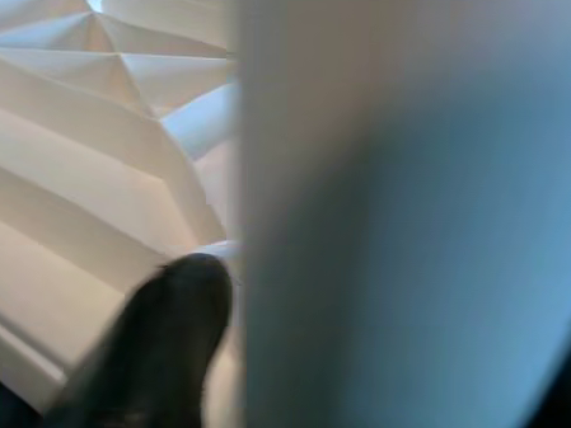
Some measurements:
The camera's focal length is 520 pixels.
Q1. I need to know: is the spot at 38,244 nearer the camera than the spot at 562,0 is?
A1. no

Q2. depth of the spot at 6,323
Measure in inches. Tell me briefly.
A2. Maybe 5.2 inches.

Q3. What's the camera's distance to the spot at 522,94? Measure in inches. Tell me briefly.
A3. Roughly 1.9 inches.

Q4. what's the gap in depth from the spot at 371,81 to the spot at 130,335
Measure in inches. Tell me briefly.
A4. Just about 0.8 inches.

